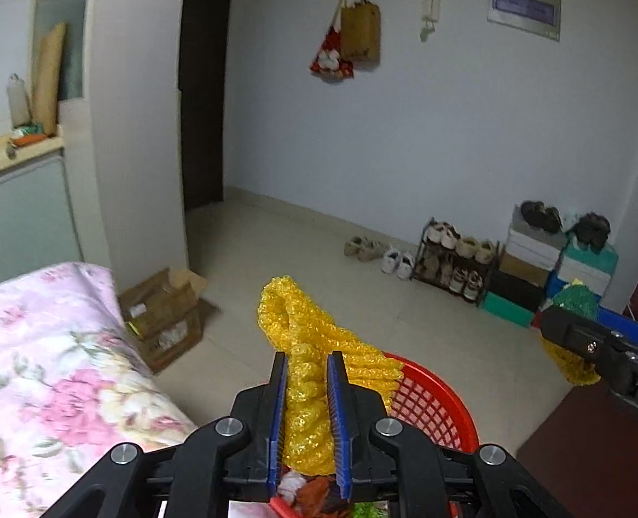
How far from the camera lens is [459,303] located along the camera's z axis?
5.198 feet

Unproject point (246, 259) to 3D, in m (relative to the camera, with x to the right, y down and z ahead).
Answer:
(-0.377, -0.002, 1.734)

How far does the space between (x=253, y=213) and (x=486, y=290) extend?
1.545m

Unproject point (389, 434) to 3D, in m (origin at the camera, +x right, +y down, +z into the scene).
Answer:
(0.017, 0.040, 0.069)

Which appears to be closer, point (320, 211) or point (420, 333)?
point (420, 333)

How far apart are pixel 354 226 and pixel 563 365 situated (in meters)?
1.963

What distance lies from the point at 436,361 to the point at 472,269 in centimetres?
56.8

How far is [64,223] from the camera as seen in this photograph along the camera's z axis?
93.9 centimetres

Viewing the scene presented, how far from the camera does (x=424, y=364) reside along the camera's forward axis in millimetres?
1211

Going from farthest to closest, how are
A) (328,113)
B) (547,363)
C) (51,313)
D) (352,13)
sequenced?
(328,113)
(352,13)
(547,363)
(51,313)

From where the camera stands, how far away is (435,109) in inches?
60.94

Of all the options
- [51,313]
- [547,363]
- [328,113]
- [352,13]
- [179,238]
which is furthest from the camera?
[328,113]

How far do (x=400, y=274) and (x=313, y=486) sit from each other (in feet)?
4.910

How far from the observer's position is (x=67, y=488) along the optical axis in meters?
0.143

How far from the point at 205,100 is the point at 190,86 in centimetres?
16.8

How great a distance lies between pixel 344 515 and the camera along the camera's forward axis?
271 mm

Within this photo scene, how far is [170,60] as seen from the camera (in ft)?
2.727

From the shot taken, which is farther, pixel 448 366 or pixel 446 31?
pixel 446 31

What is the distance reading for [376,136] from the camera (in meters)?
1.773

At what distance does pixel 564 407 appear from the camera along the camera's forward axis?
665 mm

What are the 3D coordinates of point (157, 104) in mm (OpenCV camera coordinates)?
(-480, -479, 864)

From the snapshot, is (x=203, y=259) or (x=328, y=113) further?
(x=328, y=113)

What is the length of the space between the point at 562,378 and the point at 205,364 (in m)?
1.519
